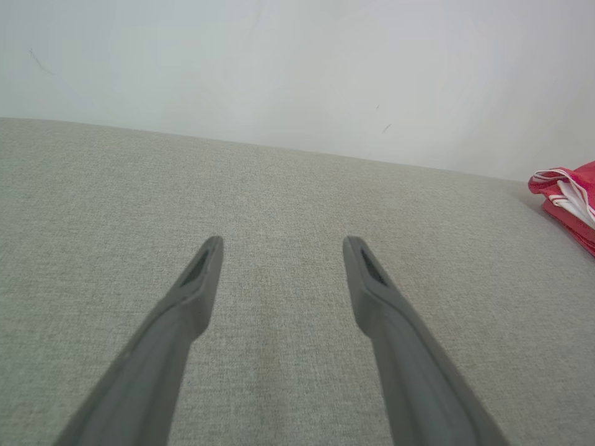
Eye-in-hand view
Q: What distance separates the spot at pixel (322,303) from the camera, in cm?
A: About 18.9 centimeters
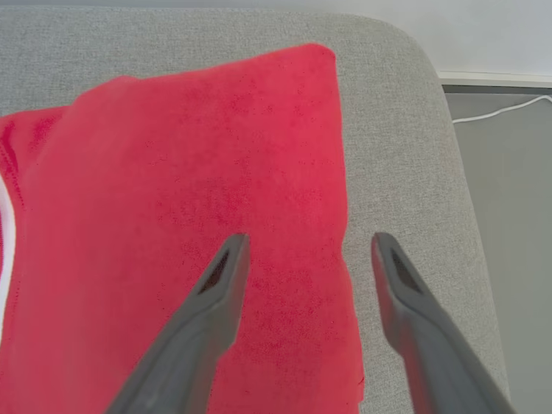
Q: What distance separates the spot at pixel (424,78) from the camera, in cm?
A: About 35.3 centimeters
